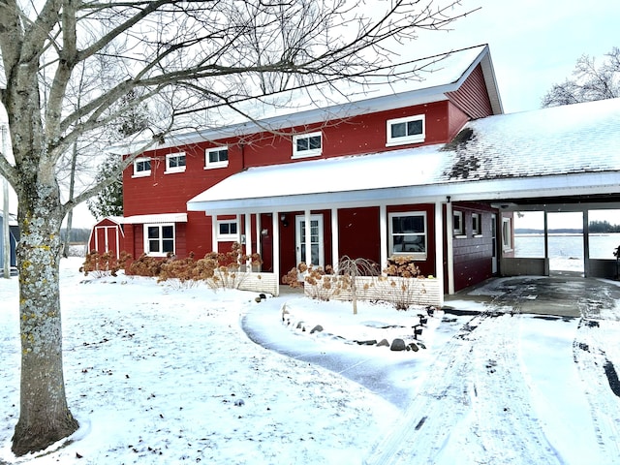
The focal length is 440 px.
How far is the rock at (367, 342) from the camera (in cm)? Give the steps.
Opposite edges: (355, 342), (377, 341)
True size ≈ 32.5 cm
Apparent size = √((377 - 355)² + (342 - 341)²) = 22 px
Depth = focal length · true size / apparent size = 440 · 32.5 / 22 = 650.0 cm
